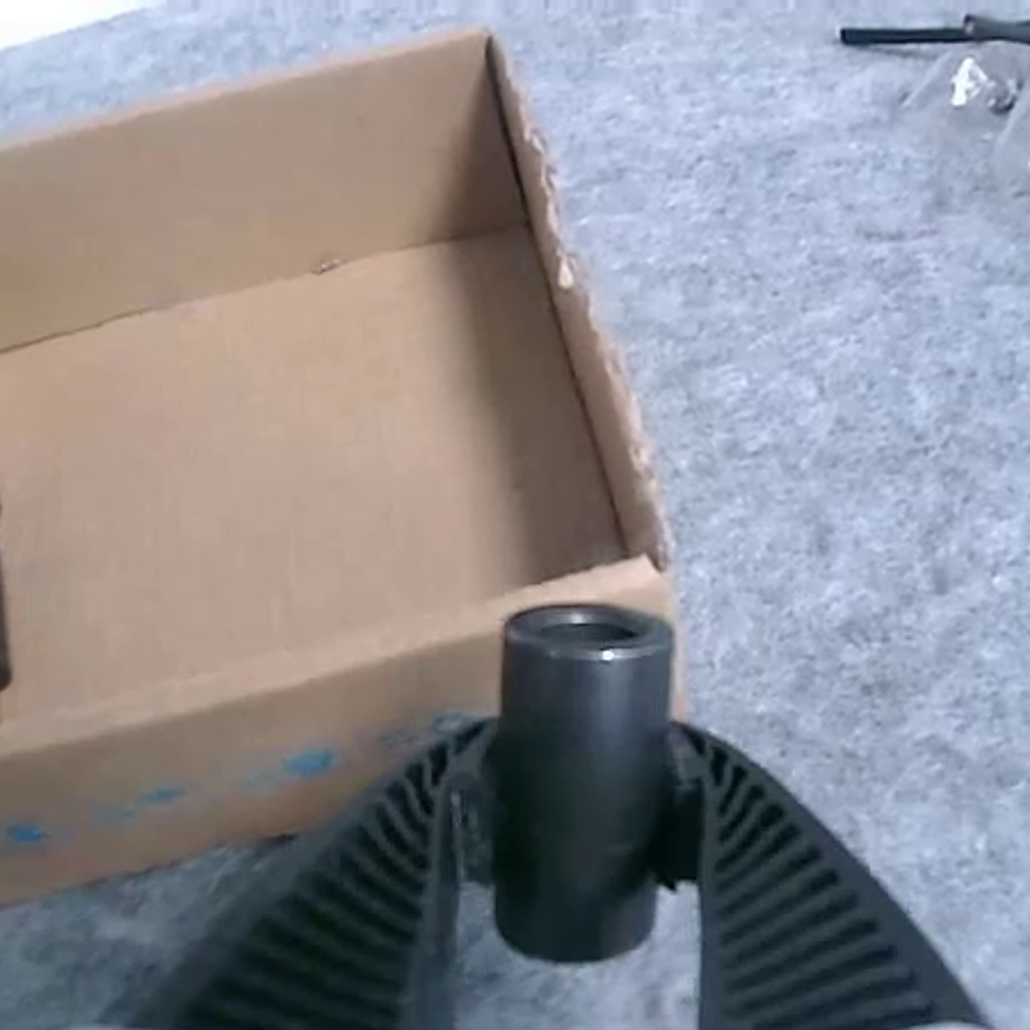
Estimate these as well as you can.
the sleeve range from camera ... 110mm
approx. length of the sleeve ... 40mm
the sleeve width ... 20mm
